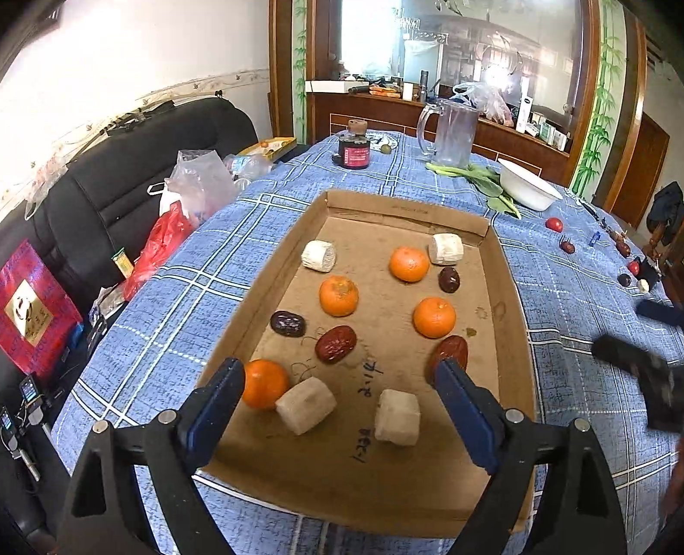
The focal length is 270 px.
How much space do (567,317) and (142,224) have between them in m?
1.126

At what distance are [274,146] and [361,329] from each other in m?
1.200

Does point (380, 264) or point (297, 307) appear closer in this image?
point (297, 307)

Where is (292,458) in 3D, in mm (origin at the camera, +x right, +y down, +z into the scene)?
(-30, 110, 133)

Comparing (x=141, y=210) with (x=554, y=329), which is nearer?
(x=554, y=329)

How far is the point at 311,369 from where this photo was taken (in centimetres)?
18.0

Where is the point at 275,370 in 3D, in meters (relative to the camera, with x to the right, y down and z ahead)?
(-0.041, 0.057, 0.155)

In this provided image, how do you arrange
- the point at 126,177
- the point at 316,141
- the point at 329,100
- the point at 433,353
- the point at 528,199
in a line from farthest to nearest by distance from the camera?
the point at 316,141, the point at 329,100, the point at 126,177, the point at 528,199, the point at 433,353

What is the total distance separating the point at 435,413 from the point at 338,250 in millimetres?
184

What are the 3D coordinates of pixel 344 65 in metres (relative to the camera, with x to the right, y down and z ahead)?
(0.015, -1.117, 1.070)

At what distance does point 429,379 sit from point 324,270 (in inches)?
5.21

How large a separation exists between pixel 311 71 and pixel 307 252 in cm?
124.3

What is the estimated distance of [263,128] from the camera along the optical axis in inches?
54.11

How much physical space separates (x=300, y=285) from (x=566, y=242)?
0.411 m

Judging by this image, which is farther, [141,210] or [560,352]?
[141,210]

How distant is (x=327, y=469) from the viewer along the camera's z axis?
129 mm

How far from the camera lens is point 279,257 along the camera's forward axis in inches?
8.83

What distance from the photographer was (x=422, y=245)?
0.291 m

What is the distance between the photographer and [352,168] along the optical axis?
45.6 cm

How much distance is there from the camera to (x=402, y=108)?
90.3cm

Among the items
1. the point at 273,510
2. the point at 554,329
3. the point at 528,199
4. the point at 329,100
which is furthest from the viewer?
the point at 329,100

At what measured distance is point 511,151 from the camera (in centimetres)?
79.9

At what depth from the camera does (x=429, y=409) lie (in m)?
0.158
